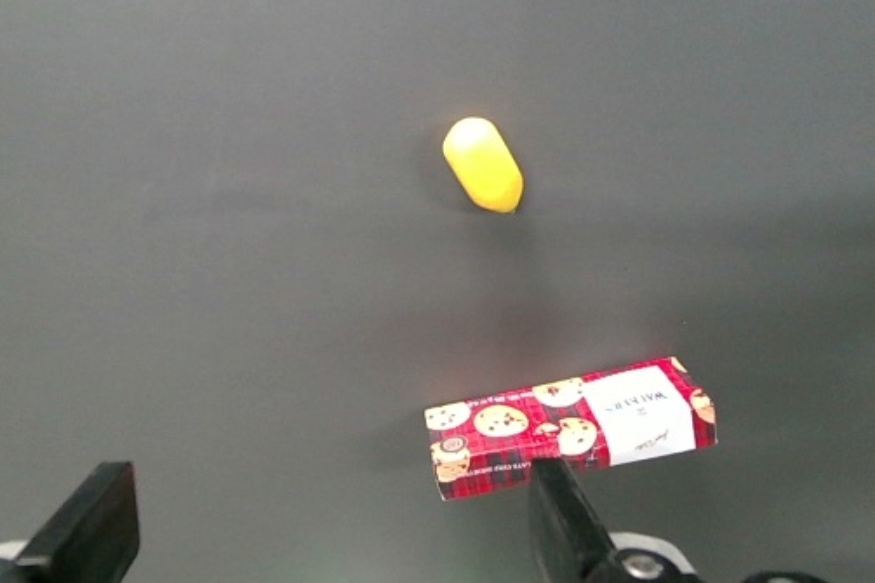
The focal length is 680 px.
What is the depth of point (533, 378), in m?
0.631
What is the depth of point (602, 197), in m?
0.592
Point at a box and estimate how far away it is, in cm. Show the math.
Position in the image: (573, 425)
Endpoints: (431, 456), (708, 397)
Size in pixels = sqrt((708 - 431)^2 + (456 - 397)^2) = 283 px
True size ≈ 24.1 cm
Distance = focal length * true size / size in pixels = 680 * 24.1 / 283 = 57.9 cm
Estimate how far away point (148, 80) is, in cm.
56.9
